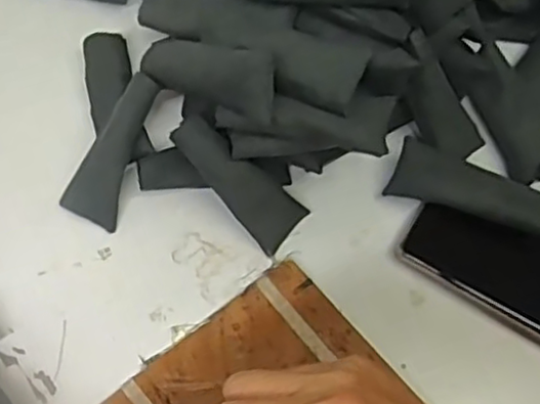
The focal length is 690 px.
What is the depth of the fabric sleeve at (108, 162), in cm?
45.3
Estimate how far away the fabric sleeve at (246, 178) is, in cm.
45.1
